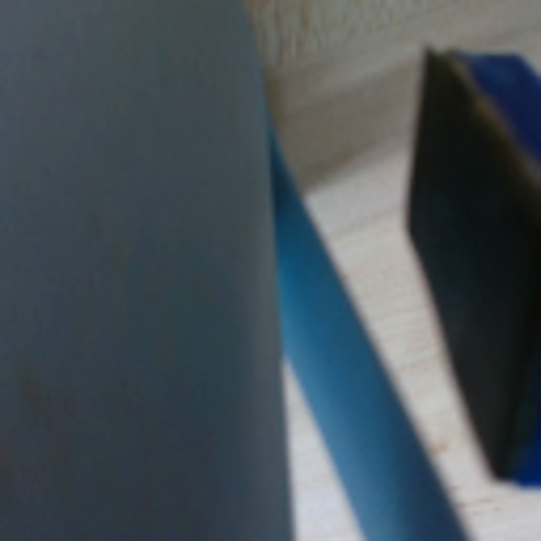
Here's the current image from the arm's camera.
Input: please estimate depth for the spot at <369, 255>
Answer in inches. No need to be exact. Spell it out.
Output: Five inches
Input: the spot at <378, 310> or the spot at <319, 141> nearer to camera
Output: The spot at <319, 141>
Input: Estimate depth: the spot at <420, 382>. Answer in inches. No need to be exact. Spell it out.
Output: Six inches
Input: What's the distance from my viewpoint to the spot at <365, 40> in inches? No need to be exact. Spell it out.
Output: Four inches
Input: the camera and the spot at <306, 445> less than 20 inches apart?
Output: Yes
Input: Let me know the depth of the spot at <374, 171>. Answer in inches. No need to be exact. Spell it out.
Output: Five inches
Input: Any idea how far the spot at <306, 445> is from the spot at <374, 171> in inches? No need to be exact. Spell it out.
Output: Three inches
